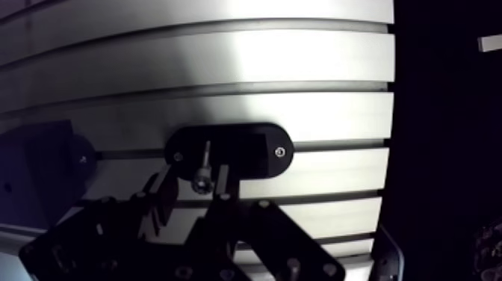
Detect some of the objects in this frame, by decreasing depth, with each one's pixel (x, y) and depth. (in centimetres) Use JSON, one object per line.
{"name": "metal bolt", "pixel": [280, 152], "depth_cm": 22.3}
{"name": "black oval plate", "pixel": [252, 151], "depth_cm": 21.8}
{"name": "metal bolt", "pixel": [202, 182], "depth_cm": 18.4}

